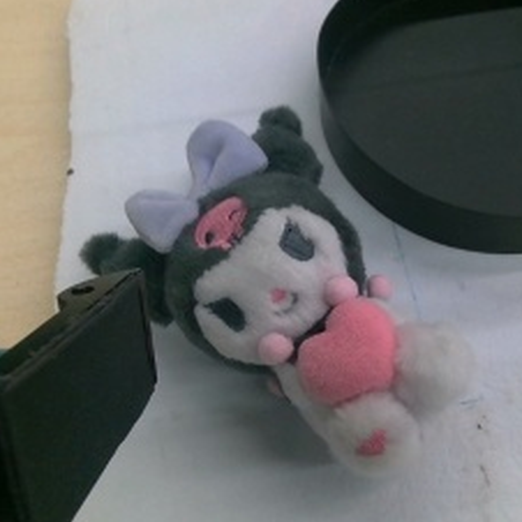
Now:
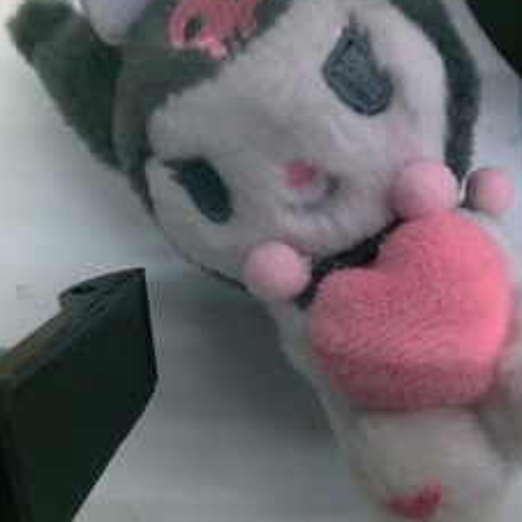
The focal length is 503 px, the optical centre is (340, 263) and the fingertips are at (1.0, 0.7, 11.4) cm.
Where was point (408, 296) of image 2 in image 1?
[343, 337]
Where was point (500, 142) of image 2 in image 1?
[387, 262]
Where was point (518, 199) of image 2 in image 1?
[406, 294]
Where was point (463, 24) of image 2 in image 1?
[355, 205]
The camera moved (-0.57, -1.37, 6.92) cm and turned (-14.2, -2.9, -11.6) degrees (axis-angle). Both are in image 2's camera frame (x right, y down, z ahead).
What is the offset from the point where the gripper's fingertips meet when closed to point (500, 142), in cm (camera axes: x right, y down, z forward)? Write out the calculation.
Same point in image 1: (387, 262)
Lens distortion: small
Without the rotation = (387, 262) rotated by (14.2, 2.9, 11.6) degrees = (427, 148)
Parallax in x = 427 - 500 = -73 px
Pixels from centre = 427 - 340 = 87 px
Depth = (focal length * move right - pixels from centre * move ahead) / parallax = (503 * (-0.57) - 87 * 6.92) / (-73) = (-286.71 - 602.04) / (-73) = -888.75 / (-73) = 12.2 cm
Right of the camera = (x - centre x) * depth / focal length = (500 - 340) * 12.2 / 503 = 3.9 cm
Down from the camera = (y - centre y) * depth / focal length = (142 - 263) * 12.2 / 503 = -2.9 cm
From the fingertips = (right, down, depth) - fingertips = (3.9, -2.9, 12.2) - (1.0, 0.7, 11.4) = (2.9, -3.6, 0.8) cm
Would closing now pinch that exact spot? no
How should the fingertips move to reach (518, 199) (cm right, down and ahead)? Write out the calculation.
Same point in image 1: (406, 294)
Lens distortion: small
Without the rotation = (406, 294) rotated by (14.2, 2.9, 11.6) degrees = (438, 184)
Parallax in x = 438 - 518 = -80 px
Pixels from centre = 438 - 340 = 98 px
Depth = (focal length * move right - pixels from centre * move ahead) / parallax = (503 * (-0.57) - 98 * 6.92) / (-80) = (-286.71 - 678.16) / (-80) = -964.87 / (-80) = 12.1 cm
Right of the camera = (x - centre x) * depth / focal length = (518 - 340) * 12.1 / 503 = 4.3 cm
Down from the camera = (y - centre y) * depth / focal length = (199 - 263) * 12.1 / 503 = -1.5 cm
From the fingertips = (right, down, depth) - fingertips = (4.3, -1.5, 12.1) - (1.0, 0.7, 11.4) = (3.3, -2.2, 0.7) cm
Would closing now pinch that exact spot? no
